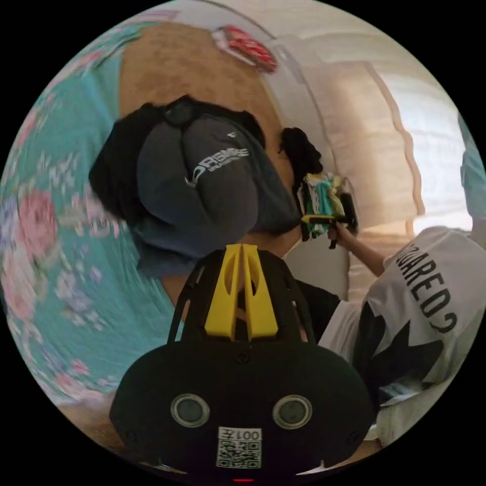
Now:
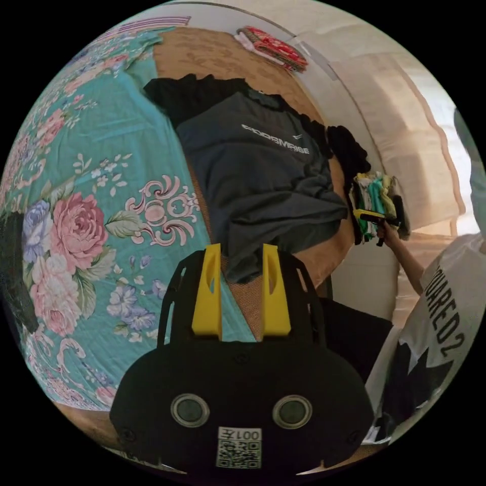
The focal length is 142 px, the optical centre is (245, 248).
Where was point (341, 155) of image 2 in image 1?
[293, 156]
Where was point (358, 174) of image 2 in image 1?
[308, 175]
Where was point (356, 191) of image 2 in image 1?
[304, 190]
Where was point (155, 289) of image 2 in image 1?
[92, 275]
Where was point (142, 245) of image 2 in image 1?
[83, 236]
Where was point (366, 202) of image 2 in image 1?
[314, 201]
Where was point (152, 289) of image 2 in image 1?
[90, 275]
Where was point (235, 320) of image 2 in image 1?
[164, 307]
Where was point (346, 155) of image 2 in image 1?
[297, 156]
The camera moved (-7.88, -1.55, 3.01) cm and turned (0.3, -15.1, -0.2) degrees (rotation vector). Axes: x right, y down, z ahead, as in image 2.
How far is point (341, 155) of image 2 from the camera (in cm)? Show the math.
In image 1: (293, 156)
Lens distortion: too large to triangulate
Depth ≈ 58.5 cm
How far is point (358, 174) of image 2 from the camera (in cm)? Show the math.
In image 1: (308, 175)
Lens distortion: too large to triangulate
Depth ≈ 58.8 cm
